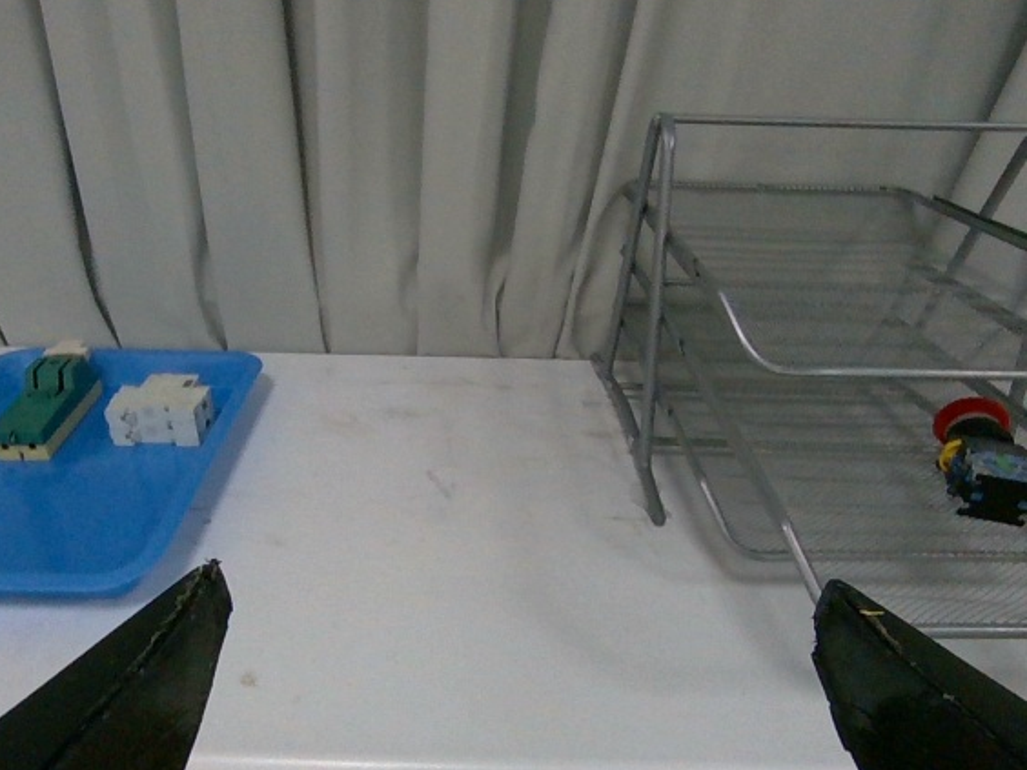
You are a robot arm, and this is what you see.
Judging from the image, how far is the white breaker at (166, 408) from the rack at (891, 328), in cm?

Approx. 68.4 cm

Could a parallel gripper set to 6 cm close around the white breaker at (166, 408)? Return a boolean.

False

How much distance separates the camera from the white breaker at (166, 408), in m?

Approx. 0.595 m

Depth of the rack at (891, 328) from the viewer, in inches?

Approx. 28.0 in

